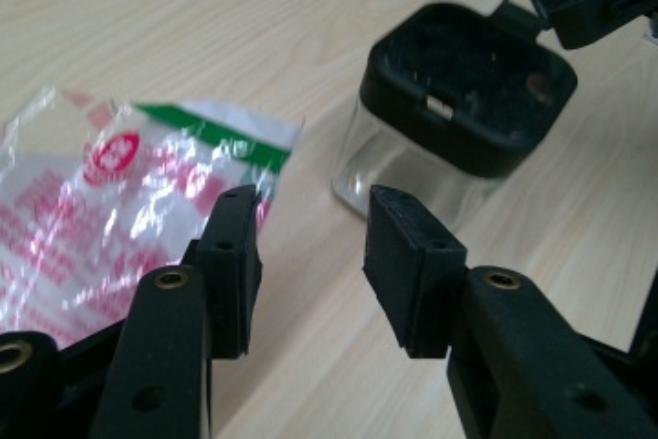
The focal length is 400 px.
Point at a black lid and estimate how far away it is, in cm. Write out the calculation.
Position in the image: (465, 86)
Edge pixels: (397, 27), (547, 129)
Span in the image = √((547 − 397)² + (129 − 27)²) = 181 px
Physical span ≈ 7.1 cm
Distance = focal length × physical span ÷ span in the image = 400 × 7.1 ÷ 181 = 15.7 cm
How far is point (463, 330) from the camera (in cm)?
7.8
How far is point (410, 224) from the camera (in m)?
0.089
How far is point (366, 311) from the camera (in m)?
0.193
